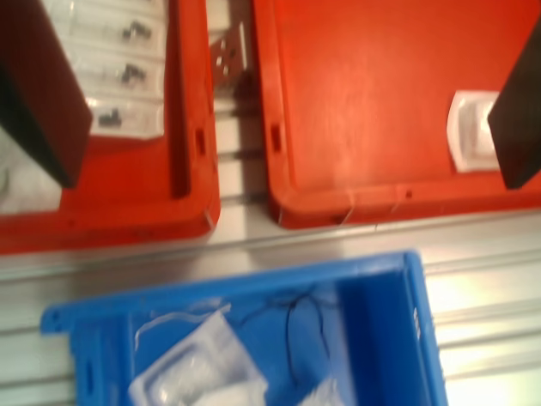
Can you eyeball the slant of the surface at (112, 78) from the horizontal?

26 deg

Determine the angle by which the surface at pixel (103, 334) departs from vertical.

3 deg

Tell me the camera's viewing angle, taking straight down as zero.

14 deg

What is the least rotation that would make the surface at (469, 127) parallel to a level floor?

70 deg

